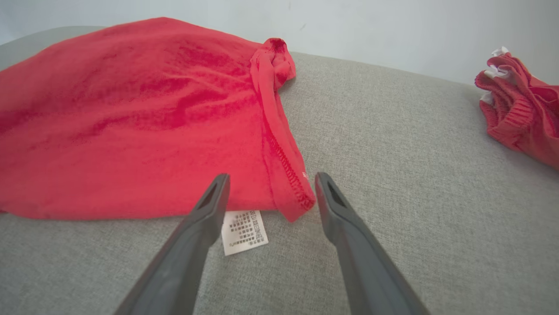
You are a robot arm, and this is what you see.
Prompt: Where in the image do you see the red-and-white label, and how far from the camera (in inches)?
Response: no red-and-white label in this image

Prompt: Which is nearer to us in this shot, the spot at (392, 179) or the spot at (217, 250)?
Response: the spot at (217, 250)

Prompt: What is the true 3D distance from the spot at (316, 252) to the white care label at (244, 230) in inches? No need to be exact.
Response: about 2 in

Prompt: Depth ordering question: the spot at (426, 251) in front of the spot at (330, 154) relative to the camera?
Response: yes

